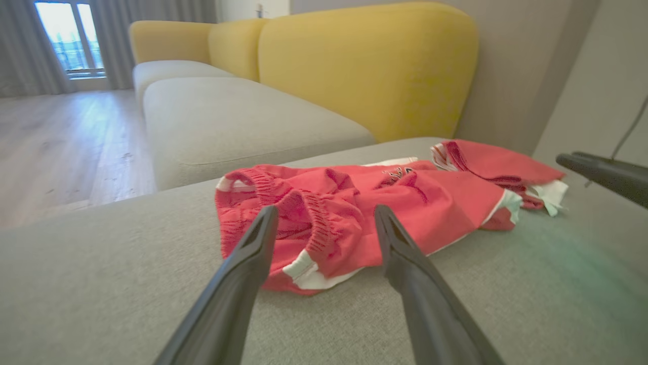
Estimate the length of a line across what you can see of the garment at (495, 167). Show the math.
Actual span ≈ 19.6 cm
Edge pixels: (442, 143), (562, 198)
Span in the image = √((562 - 442)² + (198 - 143)²) = 132 px
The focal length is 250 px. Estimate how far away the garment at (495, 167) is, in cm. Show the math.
Distance from the camera = focal length · actual span / span in the image = 250 · 19.6 / 132 = 37.1 cm
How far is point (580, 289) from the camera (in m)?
0.215
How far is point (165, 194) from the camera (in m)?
0.311
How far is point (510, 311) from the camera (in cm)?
18.7
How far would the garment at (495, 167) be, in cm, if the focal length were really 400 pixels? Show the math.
Distance from the camera = focal length · actual span / span in the image = 400 · 19.6 / 132 = 59.4 cm
